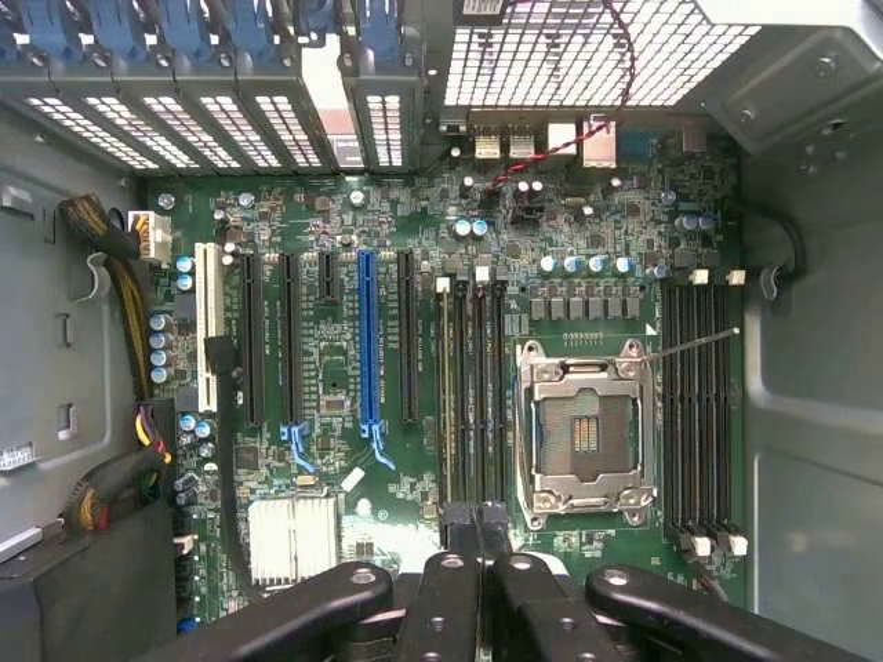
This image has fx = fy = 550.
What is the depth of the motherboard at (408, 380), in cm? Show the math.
Actual size ≈ 31.7 cm
Opposite edges: (158, 389), (741, 369)
Size in pixels = √((741 − 158)² + (389 − 369)²) = 583 px
Depth = focal length × actual size ÷ size in pixels = 550 × 31.7 ÷ 583 = 29.9 cm
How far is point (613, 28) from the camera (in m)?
0.189
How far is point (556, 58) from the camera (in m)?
0.212
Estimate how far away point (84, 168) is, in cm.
24.2
